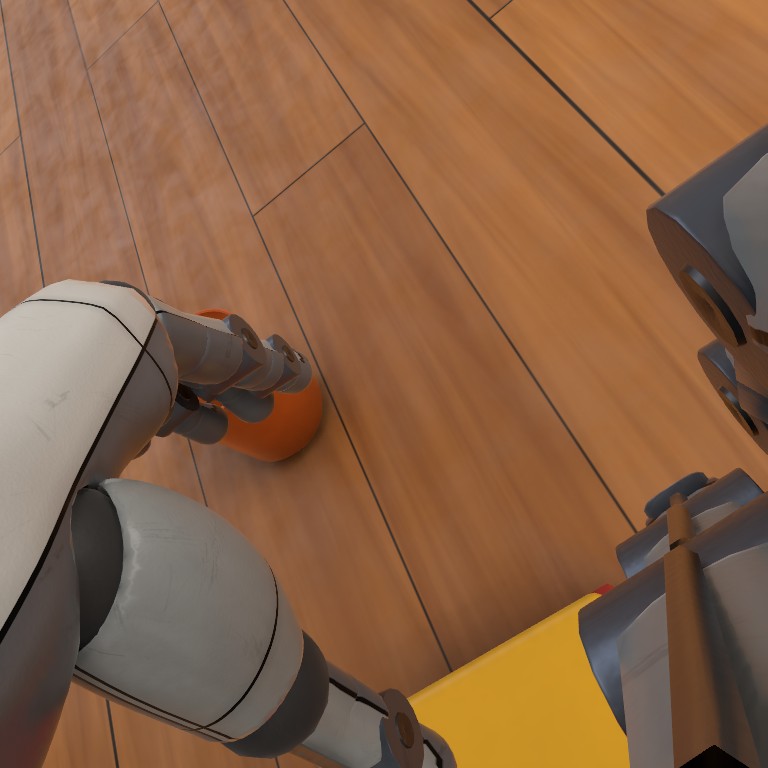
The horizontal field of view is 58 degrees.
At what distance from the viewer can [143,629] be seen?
0.092 meters

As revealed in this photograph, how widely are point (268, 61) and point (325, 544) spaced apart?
0.503 metres

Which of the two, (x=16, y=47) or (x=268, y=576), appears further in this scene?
(x=16, y=47)

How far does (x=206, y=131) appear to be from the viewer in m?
0.714

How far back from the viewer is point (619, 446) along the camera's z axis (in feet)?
1.291

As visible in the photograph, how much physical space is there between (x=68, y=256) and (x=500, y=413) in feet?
1.821

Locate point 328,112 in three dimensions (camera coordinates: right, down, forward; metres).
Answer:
(-0.050, -0.247, 0.627)

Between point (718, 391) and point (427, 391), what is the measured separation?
1.306 ft

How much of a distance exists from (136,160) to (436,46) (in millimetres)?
365

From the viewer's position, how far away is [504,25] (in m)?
0.556

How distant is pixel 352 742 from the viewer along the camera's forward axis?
0.130 m

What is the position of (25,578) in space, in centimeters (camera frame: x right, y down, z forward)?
(-4.0, 2.2, 7.6)

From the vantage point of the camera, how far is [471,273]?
486mm

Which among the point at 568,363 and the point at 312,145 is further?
the point at 312,145

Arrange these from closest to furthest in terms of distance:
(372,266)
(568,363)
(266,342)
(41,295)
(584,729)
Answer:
(41,295)
(266,342)
(584,729)
(568,363)
(372,266)

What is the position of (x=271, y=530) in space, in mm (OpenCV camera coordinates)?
(-80, 105, 493)

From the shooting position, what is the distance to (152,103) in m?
0.789

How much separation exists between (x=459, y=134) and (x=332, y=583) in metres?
0.349

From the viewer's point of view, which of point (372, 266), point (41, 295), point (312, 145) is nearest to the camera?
point (41, 295)

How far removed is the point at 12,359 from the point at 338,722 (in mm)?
85

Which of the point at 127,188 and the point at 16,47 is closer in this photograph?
the point at 127,188

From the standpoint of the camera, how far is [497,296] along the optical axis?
0.469m

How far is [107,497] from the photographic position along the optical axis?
0.099 metres
